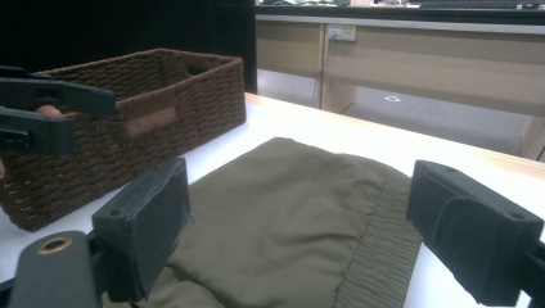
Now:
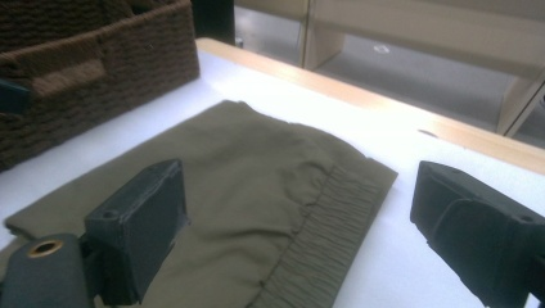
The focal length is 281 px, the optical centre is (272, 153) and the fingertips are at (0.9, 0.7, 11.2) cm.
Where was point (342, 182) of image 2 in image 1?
[394, 195]
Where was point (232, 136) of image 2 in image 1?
[288, 164]
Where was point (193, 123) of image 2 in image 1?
[252, 156]
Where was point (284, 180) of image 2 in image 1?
[341, 196]
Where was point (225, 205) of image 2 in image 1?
[294, 217]
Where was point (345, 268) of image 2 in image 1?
[411, 263]
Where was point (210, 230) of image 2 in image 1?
[285, 236]
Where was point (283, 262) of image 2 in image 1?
[356, 259]
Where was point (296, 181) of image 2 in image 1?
[352, 196]
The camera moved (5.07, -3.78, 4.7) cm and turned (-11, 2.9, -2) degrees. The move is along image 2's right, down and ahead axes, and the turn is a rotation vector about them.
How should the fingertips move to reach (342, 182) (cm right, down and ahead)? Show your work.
Match in image 1: (394, 195)
Lens distortion: small
Without the rotation = (394, 195) rotated by (11, -2.9, 2) degrees = (376, 144)
Disparity in y = 144 − 182 = -38 px
Pixels from centre = 144 − 153 = -9 px
Depth = (focal length × move down − pixels from centre × move ahead) ÷ disparity = (281 × (-3.78) − (-9) × 4.7) ÷ (-38) = (-1062.18 − (-42.3)) ÷ (-38) = -1019.88 ÷ (-38) = 26.8 cm
Right of the camera = (x − centre x) × depth ÷ focal length = (342 − 272) × 26.8 ÷ 281 = 6.7 cm
Down from the camera = (y − centre y) × depth ÷ focal length = (182 − 153) × 26.8 ÷ 281 = 2.8 cm
Offset = (right, down, depth) − fingertips = (6.7, 2.8, 26.8) − (0.9, 0.7, 11.2) = (5.8, 2.1, 15.6) cm
Between the fingers? no
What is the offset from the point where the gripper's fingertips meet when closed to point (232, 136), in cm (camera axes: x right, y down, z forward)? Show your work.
Match in image 1: (288, 164)
Lens distortion: small
Without the rotation = (288, 164) rotated by (11, -2.9, 2) degrees = (274, 110)
Disparity in x = 274 − 232 = 42 px
Pixels from centre = 274 − 272 = 2 px
Depth = (focal length × move right − pixels from centre × move ahead) ÷ disparity = (281 × 5.07 − 2 × 4.7) ÷ 42 = (1424.67 − 9.4) ÷ 42 = 1415.27 ÷ 42 = 33.7 cm
Right of the camera = (x − centre x) × depth ÷ focal length = (232 − 272) × 33.7 ÷ 281 = -4.8 cm
Down from the camera = (y − centre y) × depth ÷ focal length = (136 − 153) × 33.7 ÷ 281 = -2.0 cm
Offset = (right, down, depth) − fingertips = (-4.8, -2.0, 33.7) − (0.9, 0.7, 11.2) = (-5.7, -2.7, 22.5) cm
Between the fingers? no
